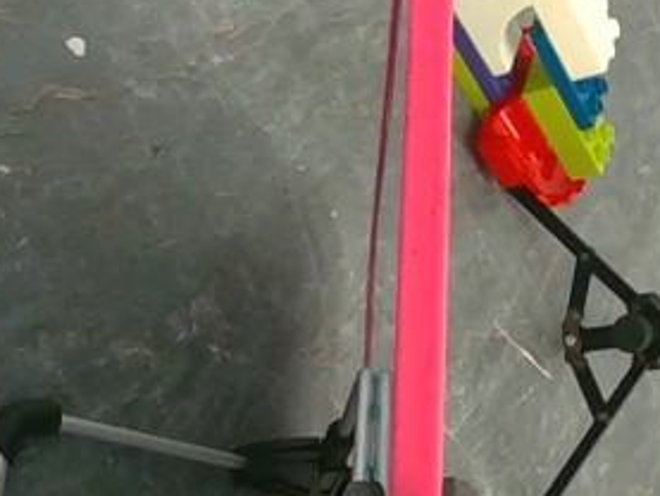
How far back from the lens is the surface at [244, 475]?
37.8 cm
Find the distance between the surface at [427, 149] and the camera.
13.7 cm
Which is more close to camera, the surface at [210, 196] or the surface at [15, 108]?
the surface at [15, 108]
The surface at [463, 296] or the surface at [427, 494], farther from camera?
the surface at [463, 296]
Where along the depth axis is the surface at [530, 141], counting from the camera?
55.2 cm
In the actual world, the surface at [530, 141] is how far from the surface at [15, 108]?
30.0 cm
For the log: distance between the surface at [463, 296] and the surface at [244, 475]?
18.5 cm
